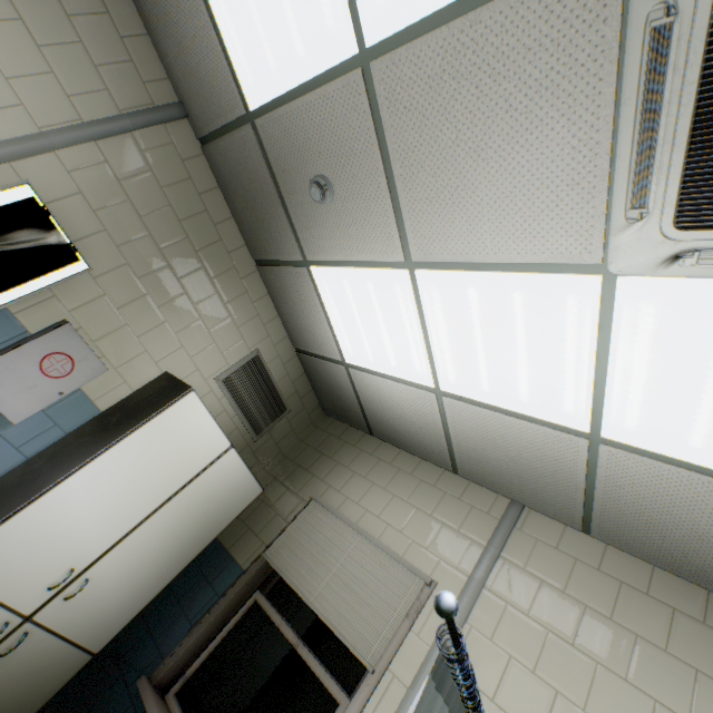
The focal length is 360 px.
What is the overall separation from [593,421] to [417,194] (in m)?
1.53

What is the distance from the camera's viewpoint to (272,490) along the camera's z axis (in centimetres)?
366

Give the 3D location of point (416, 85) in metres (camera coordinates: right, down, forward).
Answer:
(0.26, -1.16, 1.53)

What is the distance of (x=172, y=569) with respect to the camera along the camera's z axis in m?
2.71

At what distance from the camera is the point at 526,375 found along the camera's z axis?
6.67 feet

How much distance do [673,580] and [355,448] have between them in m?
2.56

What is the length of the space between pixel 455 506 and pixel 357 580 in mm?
967

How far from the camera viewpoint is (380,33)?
150 centimetres

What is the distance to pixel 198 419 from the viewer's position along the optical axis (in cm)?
263

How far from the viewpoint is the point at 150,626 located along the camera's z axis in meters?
2.87

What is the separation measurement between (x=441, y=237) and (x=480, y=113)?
0.57m

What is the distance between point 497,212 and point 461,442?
1819mm

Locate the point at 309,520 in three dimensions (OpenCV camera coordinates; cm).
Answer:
(-42, 146, 317)

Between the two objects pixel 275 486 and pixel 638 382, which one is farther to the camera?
pixel 275 486

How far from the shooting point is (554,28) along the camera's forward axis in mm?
1154

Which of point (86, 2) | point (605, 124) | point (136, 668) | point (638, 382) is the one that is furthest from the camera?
point (136, 668)

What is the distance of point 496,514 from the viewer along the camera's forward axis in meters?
2.80

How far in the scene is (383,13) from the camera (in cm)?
145

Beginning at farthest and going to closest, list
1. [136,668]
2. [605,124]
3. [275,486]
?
[275,486] > [136,668] > [605,124]

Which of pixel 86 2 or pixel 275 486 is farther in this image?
pixel 275 486

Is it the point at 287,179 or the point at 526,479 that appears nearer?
the point at 287,179

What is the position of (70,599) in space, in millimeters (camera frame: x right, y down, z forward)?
(-1811, 1543, 2260)

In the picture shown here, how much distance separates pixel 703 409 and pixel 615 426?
0.38m
